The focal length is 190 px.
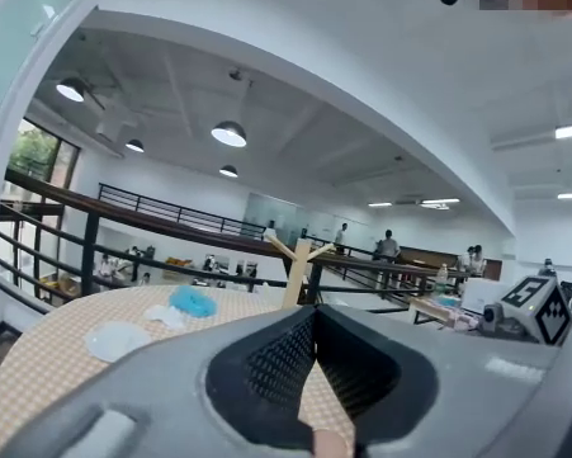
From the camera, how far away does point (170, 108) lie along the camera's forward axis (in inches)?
166.69

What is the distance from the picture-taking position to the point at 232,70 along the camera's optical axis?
2109mm

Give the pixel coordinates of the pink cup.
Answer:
(329, 453)

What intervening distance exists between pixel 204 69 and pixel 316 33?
9.403ft

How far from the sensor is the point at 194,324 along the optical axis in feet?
1.791

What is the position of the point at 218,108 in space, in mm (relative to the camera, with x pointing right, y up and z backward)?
(-1713, 2861, -4105)

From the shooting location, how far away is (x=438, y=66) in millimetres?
1551

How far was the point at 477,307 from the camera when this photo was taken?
0.948 metres

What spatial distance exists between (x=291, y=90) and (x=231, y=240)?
334.9 centimetres

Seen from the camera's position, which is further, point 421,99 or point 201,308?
point 421,99

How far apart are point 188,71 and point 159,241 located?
16.751ft

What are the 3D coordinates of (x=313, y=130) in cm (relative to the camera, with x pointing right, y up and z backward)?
(62.3, 238.2, -422.0)

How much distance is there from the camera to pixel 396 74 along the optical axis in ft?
4.442

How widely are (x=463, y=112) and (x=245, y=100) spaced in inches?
164.28

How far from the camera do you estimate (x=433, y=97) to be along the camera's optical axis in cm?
157.5

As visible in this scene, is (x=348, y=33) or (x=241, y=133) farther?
(x=241, y=133)

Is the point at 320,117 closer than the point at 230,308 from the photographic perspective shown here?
No

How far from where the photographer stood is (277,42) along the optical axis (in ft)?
3.170
